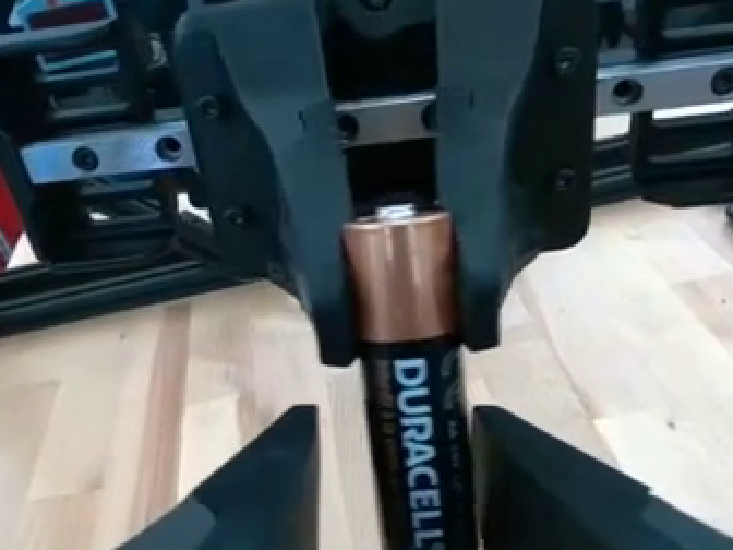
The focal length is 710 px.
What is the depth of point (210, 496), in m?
0.073
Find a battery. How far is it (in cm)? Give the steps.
Position in the image: (398, 241)
Edges: (366, 398), (461, 386)
Size in the image = sqrt((461 - 366)^2 + (398 - 386)^2) = 96 px
Physical size: about 1.3 cm
Distance from the camera = focal length * physical size / size in the image = 710 * 1.3 / 96 = 9.6 cm
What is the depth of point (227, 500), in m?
0.072
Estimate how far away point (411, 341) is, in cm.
9.2
